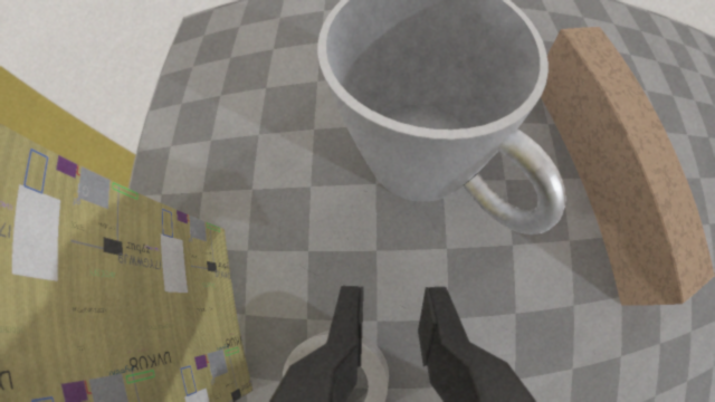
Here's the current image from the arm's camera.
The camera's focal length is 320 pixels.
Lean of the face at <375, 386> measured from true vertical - 90°
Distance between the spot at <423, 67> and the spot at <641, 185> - 12.3 cm
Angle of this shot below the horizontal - 73°
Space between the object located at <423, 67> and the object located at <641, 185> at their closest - 5.2 cm
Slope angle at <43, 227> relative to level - 90°
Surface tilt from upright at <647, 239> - 0°
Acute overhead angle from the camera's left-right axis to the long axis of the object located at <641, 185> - 75°
